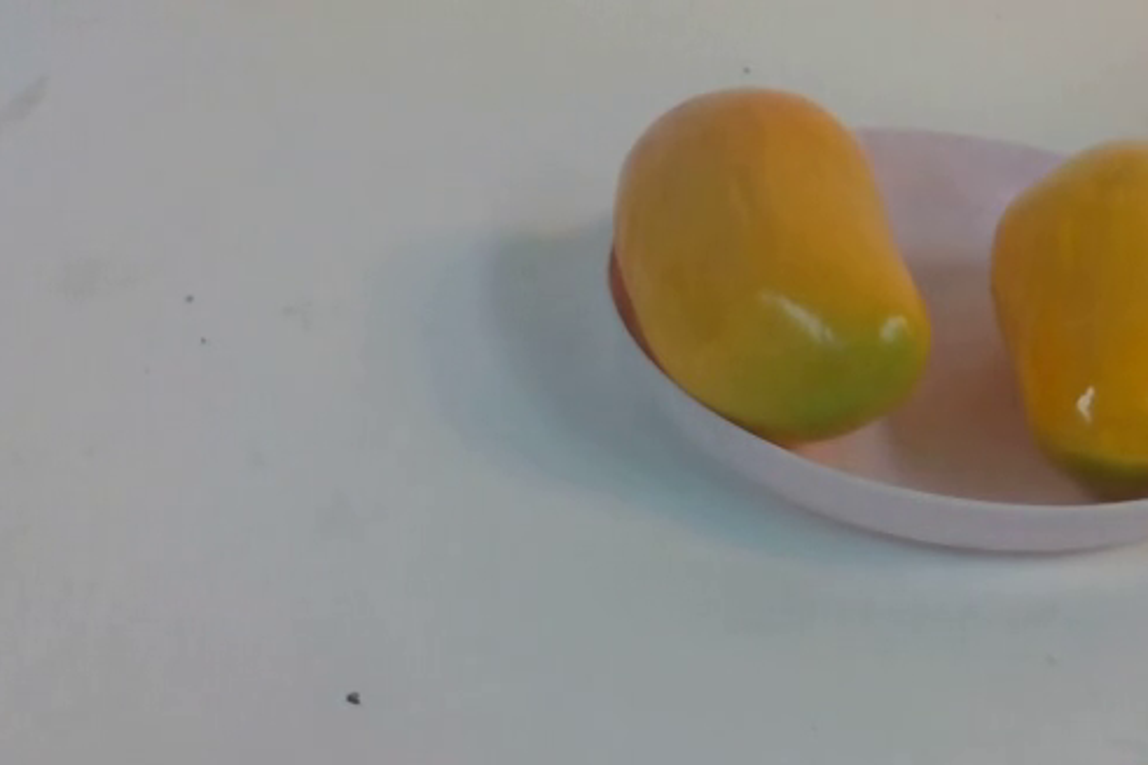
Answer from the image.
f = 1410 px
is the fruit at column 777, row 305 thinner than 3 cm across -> No
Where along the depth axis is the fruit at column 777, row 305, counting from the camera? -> It's 30.7 cm away.
